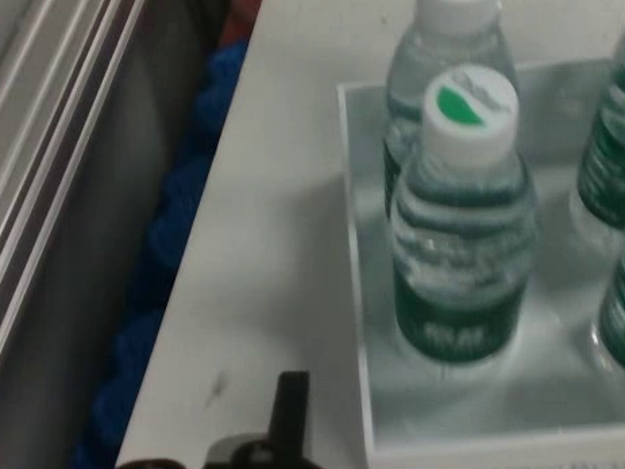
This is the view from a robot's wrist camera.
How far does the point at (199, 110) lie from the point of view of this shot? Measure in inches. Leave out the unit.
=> 32.6
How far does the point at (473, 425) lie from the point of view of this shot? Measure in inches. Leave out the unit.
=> 15.9
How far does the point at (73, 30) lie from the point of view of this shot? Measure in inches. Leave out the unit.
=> 25.8
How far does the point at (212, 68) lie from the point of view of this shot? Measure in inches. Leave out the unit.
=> 33.5
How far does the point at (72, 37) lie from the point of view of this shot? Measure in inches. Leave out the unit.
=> 25.6
